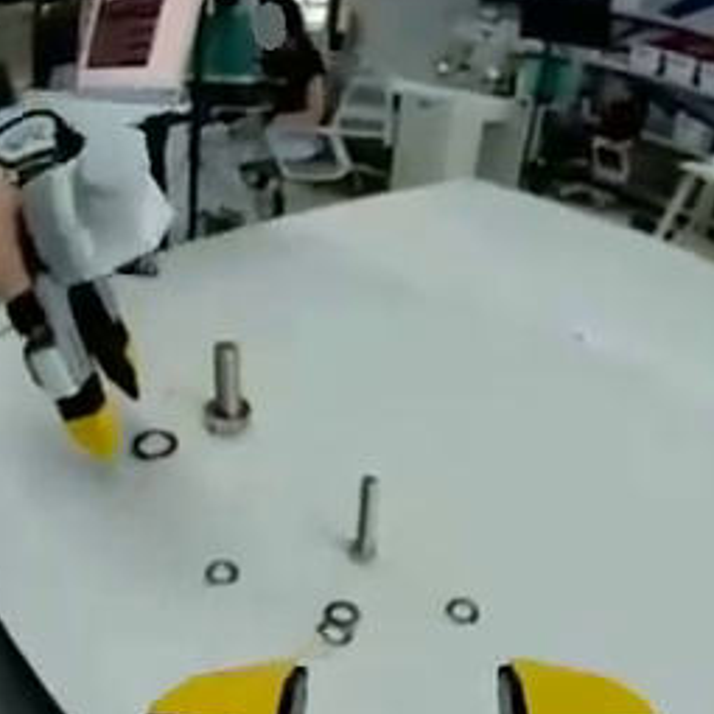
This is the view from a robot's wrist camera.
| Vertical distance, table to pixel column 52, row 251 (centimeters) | 16.6 |
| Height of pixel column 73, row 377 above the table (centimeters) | 8.7 |
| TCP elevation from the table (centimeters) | 15.6 |
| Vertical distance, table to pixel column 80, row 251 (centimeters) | 16.6 |
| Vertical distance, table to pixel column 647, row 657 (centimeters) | 0.0 |
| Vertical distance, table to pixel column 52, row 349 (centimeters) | 10.6 |
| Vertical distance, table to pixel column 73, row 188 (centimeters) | 20.0 |
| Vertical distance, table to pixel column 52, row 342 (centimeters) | 11.1 |
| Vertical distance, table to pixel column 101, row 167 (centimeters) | 21.0 |
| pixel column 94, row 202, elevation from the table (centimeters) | 19.2 |
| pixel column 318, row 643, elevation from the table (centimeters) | 0.0 |
